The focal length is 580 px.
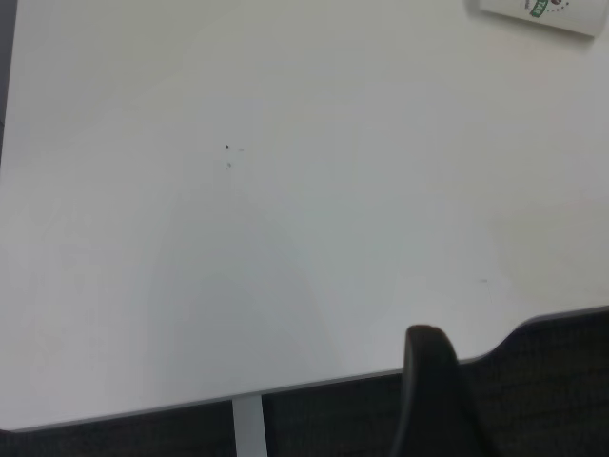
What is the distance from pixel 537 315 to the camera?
0.477 meters

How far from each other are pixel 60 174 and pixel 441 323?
1.242 feet

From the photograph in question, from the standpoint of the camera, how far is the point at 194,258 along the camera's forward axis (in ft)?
1.694

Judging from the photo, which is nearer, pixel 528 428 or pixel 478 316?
pixel 478 316

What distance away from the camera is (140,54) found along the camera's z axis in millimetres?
618

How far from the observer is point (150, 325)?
49.3cm

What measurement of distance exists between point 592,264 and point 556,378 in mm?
900

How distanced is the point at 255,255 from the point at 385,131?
0.574 feet

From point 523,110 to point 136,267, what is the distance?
0.388 m

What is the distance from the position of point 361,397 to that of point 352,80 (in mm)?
865

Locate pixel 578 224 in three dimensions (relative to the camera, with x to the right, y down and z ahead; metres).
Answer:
(0.231, -0.010, 0.508)

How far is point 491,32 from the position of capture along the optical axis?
591 millimetres

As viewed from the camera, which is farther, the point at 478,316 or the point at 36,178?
the point at 36,178

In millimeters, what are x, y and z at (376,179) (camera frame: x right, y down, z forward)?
(60, -52, 539)

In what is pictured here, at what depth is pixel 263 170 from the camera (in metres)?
0.550

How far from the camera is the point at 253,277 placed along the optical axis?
50.5 centimetres

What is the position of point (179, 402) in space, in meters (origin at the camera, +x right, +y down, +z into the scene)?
(-0.104, 0.133, 0.465)

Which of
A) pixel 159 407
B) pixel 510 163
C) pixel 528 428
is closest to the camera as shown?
pixel 159 407

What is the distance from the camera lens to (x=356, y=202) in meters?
0.530

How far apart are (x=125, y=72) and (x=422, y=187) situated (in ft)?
1.078

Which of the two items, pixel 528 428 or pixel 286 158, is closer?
pixel 286 158

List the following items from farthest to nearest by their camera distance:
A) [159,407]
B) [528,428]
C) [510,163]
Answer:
[528,428] → [510,163] → [159,407]

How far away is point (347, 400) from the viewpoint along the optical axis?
1.281m
